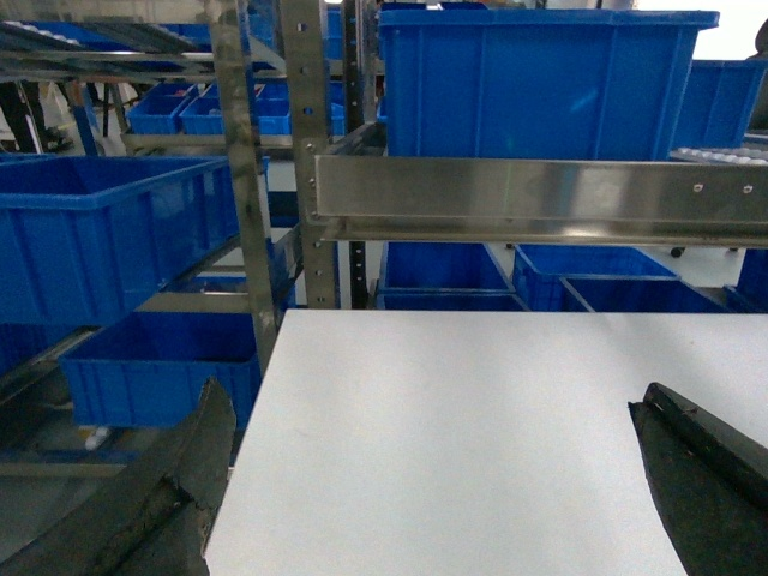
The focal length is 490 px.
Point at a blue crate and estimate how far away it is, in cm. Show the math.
Location: (569, 84)
Edges: (387, 81), (684, 86)
Apparent span = √((684 − 387)² + (86 − 81)²) = 297 px
Physical span ≈ 32.4 cm
Depth = focal length × physical span ÷ apparent span = 490 × 32.4 ÷ 297 = 53.5 cm
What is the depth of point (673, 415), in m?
0.088
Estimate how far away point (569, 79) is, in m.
0.516
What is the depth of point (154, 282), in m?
0.746
